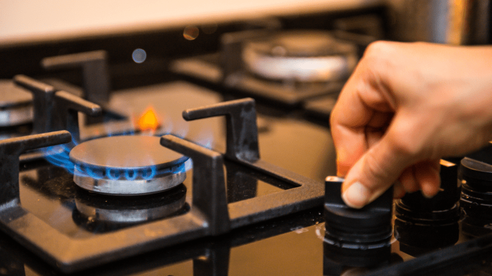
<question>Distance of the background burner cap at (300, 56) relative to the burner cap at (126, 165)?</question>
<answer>I'd say 0.327 m.</answer>
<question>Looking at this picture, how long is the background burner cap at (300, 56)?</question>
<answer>Estimated 0.106 m.</answer>
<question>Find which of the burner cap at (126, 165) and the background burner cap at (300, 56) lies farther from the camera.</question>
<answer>The background burner cap is the farther one.</answer>
